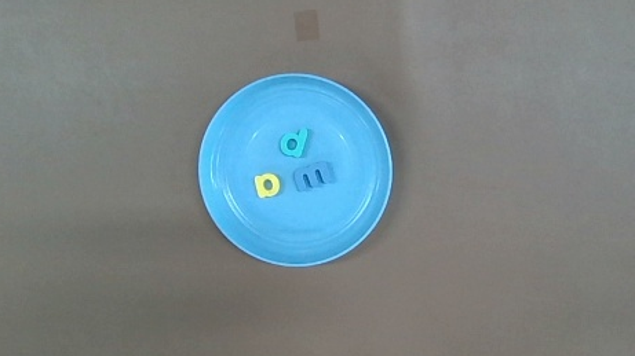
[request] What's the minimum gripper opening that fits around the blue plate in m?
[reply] 0.199 metres
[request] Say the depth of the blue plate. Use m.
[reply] 0.560 metres
